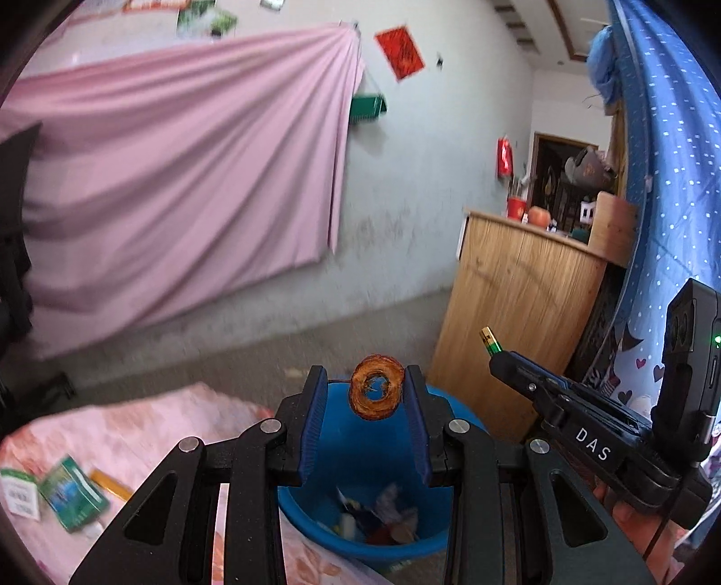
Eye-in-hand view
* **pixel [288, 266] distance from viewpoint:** 1.11 meters.
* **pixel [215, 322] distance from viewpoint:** 1.04 meters.
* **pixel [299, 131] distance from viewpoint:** 0.90 meters.
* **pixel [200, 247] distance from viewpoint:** 0.82 meters.
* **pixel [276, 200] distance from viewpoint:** 0.95 meters.
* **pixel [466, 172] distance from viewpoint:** 1.90 meters.
